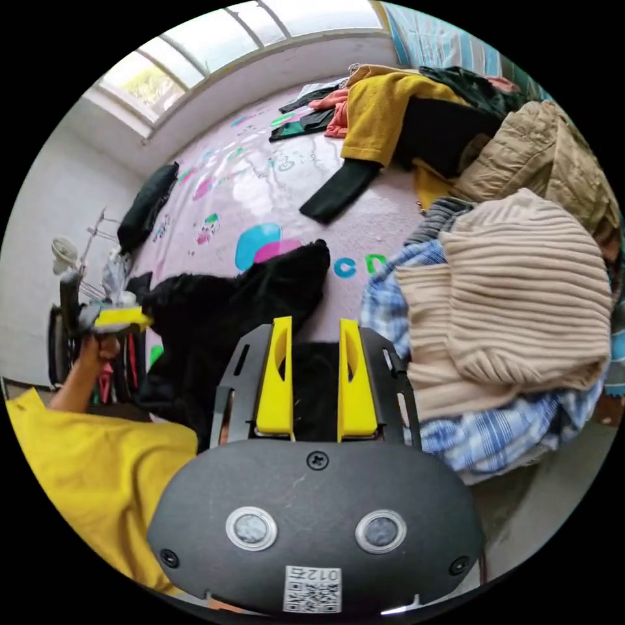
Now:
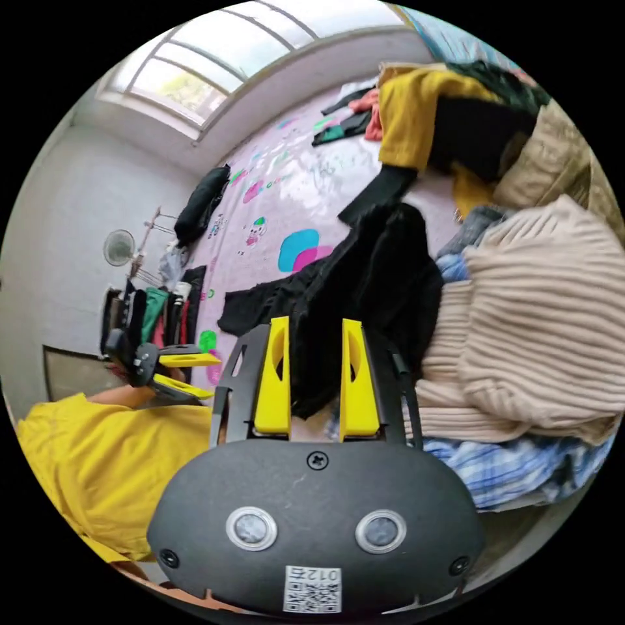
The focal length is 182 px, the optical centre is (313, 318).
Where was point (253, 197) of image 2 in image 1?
[204, 194]
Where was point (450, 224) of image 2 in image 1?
[413, 216]
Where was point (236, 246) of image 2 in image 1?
[185, 246]
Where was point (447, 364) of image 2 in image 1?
[435, 344]
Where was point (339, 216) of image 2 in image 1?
[301, 209]
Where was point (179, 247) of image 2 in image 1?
[122, 254]
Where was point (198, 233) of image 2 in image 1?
[142, 237]
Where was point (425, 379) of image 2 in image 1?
[416, 363]
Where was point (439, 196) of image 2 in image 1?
[400, 190]
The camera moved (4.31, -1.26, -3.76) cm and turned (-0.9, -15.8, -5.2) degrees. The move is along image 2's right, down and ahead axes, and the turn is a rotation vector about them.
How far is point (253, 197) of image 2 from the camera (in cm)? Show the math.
Match in image 1: (204, 194)
Lens distortion: too large to triangulate
Depth ≈ 83.2 cm
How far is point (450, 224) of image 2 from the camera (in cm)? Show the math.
Match in image 1: (413, 216)
Lens distortion: too large to triangulate
Depth ≈ 31.5 cm
